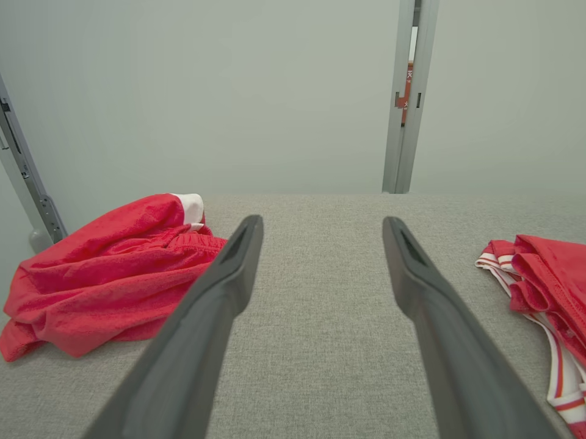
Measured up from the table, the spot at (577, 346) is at 2 centimetres.
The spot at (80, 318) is 4 centimetres above the table.
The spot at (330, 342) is 0 centimetres above the table.
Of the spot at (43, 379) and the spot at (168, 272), the spot at (43, 379) is lower.
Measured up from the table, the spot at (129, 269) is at 6 centimetres.
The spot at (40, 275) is 6 centimetres above the table.
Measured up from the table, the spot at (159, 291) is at 4 centimetres.
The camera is 22 centimetres above the table.
